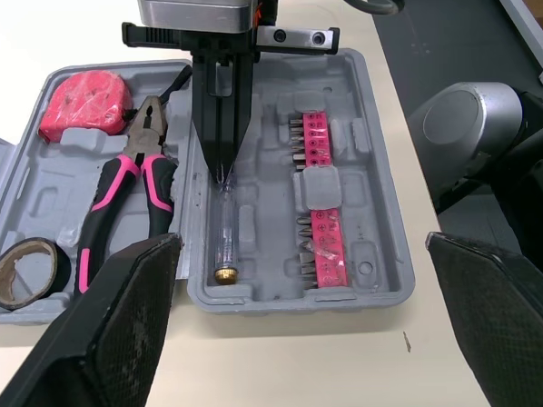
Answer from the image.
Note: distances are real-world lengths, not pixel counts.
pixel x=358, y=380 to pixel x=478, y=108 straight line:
26.1 centimetres
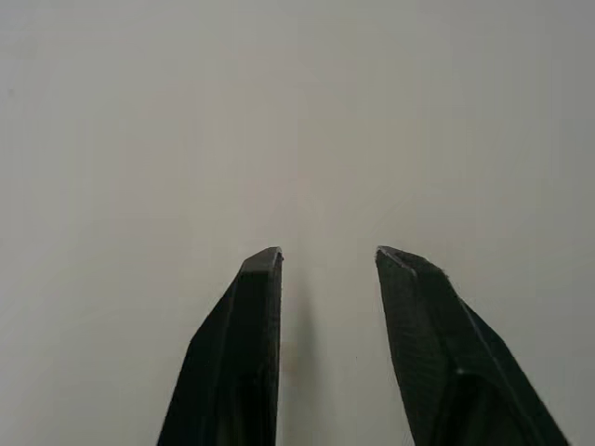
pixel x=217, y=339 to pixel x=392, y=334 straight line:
4.1 centimetres
